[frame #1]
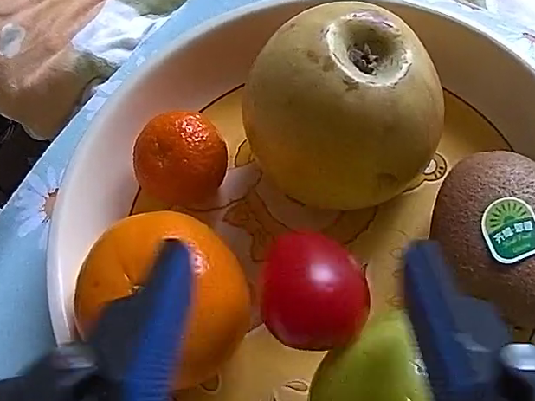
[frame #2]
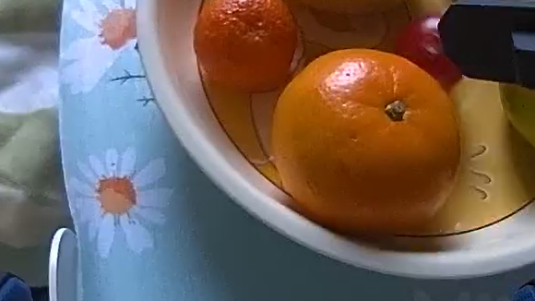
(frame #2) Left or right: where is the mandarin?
right
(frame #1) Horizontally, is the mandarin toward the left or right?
left
